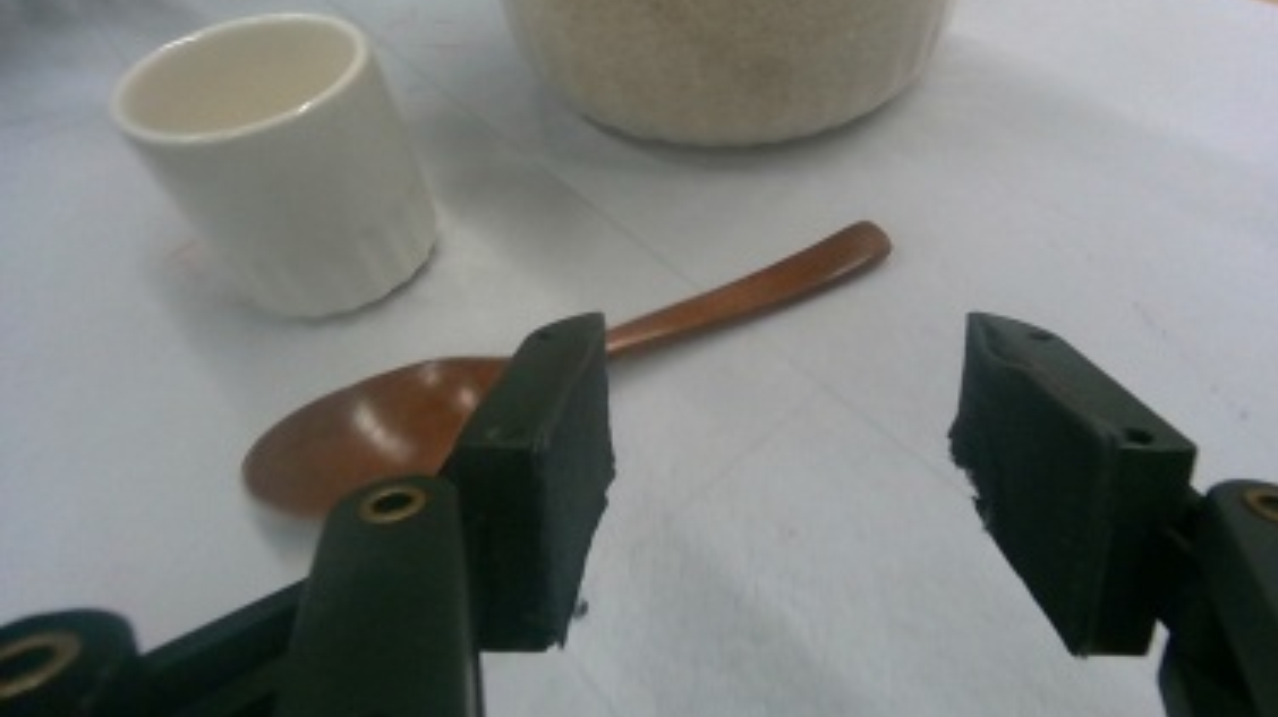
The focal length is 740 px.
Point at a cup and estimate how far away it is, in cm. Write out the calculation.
Location: (256, 90)
Edges: (215, 29), (353, 306)
Apparent size = sqrt((353 - 215)^2 + (306 - 29)^2) = 309 px
True size ≈ 8.5 cm
Distance = focal length * true size / apparent size = 740 * 8.5 / 309 = 20.4 cm
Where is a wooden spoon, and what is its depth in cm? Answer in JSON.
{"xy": [372, 433], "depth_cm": 18.0}
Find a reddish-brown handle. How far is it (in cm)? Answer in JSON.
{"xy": [854, 249], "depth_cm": 22.8}
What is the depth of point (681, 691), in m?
0.153
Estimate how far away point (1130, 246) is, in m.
0.229
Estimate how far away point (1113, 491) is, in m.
0.072
